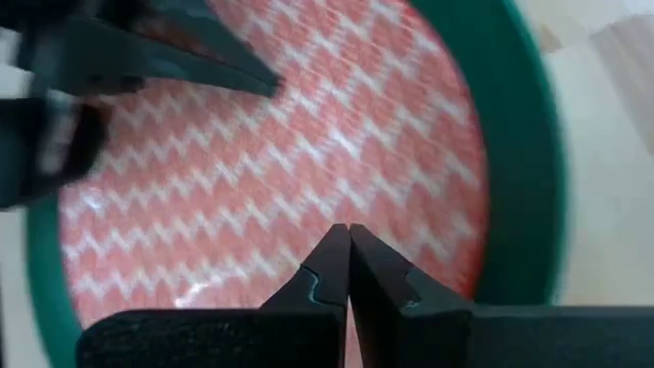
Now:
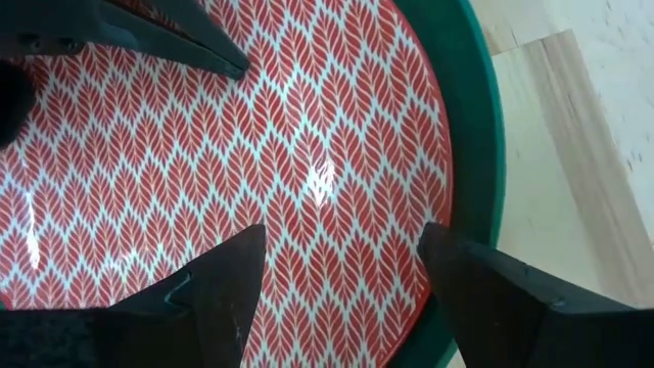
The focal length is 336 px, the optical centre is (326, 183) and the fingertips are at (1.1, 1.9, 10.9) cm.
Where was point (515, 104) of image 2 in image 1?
[585, 102]
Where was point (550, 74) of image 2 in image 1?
[626, 63]
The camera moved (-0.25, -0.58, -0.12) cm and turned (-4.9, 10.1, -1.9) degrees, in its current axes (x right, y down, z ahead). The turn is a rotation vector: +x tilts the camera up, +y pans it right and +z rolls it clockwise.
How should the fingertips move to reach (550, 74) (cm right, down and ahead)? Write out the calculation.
Same point in image 1: (626, 63)
Lens distortion: small
With the camera's turn undone = (626, 63) rotated by (4.9, -10.1, 1.9) degrees = (544, 56)
Disparity in y = 56 − 74 = -18 px
Pixels from centre = 56 − 183 = -127 px
Depth = (focal length × move down − pixels from centre × move ahead) ÷ disparity = (336 × (-0.58) − (-127) × (-0.12)) ÷ (-18) = (-194.88 − 15.24) ÷ (-18) = -210.12 ÷ (-18) = 11.7 cm
Right of the camera = (x − centre x) × depth ÷ focal length = (550 − 326) × 11.7 ÷ 336 = 7.8 cm
Down from the camera = (y − centre y) × depth ÷ focal length = (74 − 183) × 11.7 ÷ 336 = -3.8 cm
Offset = (right, down, depth) − fingertips = (7.8, -3.8, 11.7) − (1.1, 1.9, 10.9) = (6.7, -5.7, 0.8) cm
Would the fingertips close on that exact spot? no
